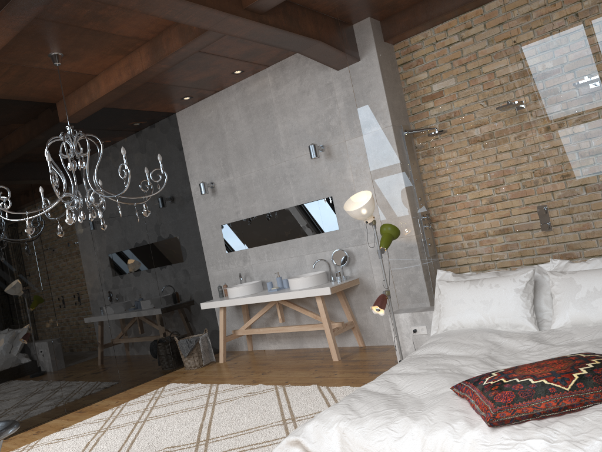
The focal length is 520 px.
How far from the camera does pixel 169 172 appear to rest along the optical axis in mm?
6986

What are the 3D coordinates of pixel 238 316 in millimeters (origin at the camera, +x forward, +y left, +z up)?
(6917, 831, -1205)

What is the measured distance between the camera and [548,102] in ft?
12.4

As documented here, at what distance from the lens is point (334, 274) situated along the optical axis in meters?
5.89

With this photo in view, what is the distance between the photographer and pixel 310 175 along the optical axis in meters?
5.95

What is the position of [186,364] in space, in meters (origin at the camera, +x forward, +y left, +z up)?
(6.38, 1.40, -1.69)

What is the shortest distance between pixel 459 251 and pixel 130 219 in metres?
4.00

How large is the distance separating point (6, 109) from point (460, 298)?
4.90 meters

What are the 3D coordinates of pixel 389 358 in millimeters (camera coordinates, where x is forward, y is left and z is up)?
(5005, -849, -1273)

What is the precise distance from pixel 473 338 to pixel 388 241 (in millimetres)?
1243

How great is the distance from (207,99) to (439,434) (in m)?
5.61

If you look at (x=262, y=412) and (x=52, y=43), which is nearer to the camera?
(x=262, y=412)

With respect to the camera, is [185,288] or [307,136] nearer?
[307,136]

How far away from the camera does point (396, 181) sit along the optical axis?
4.61m

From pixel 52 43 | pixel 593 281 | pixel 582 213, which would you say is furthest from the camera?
pixel 52 43

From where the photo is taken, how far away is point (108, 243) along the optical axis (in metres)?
6.12

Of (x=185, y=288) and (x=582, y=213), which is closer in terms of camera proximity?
(x=582, y=213)

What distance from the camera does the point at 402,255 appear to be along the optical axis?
183 inches

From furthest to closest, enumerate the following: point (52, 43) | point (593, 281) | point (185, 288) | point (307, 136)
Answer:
point (185, 288) > point (307, 136) > point (52, 43) > point (593, 281)

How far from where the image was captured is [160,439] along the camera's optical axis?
3.97 m

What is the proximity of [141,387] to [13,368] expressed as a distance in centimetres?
139

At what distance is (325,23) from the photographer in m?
4.99

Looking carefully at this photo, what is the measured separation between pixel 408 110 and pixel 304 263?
2.36 m
